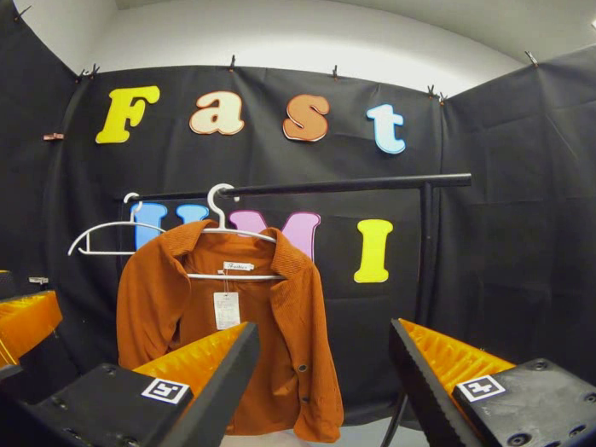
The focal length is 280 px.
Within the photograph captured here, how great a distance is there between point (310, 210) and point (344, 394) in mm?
980

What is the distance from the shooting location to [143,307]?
1.437ft

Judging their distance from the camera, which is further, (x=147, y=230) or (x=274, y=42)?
(x=274, y=42)

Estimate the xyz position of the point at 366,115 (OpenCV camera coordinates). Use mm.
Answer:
(322, -584, 1183)

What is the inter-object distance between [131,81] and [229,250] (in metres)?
1.170

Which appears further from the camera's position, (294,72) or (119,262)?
(294,72)

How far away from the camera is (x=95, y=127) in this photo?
93.9 cm

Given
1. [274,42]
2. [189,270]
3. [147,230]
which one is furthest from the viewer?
[274,42]

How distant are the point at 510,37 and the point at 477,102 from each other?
1.913 m

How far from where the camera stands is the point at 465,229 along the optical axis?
105.6 centimetres

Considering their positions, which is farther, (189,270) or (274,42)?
(274,42)

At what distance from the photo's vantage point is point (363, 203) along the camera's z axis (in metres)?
1.113

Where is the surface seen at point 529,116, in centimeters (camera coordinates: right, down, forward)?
(100.4, -50.8, 77.6)

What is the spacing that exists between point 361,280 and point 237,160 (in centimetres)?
75.0

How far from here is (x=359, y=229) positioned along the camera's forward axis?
108.6cm

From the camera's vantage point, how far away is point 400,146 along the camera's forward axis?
118.5 cm

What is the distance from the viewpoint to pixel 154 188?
98.7 cm

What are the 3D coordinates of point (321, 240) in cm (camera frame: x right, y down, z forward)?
(8.9, 7.4, 105.7)

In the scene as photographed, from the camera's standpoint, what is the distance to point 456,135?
1.185 m

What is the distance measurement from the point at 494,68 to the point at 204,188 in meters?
2.950

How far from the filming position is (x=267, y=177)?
1.083m

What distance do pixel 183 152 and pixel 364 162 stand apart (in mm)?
781

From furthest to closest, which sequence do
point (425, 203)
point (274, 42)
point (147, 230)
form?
point (274, 42), point (147, 230), point (425, 203)
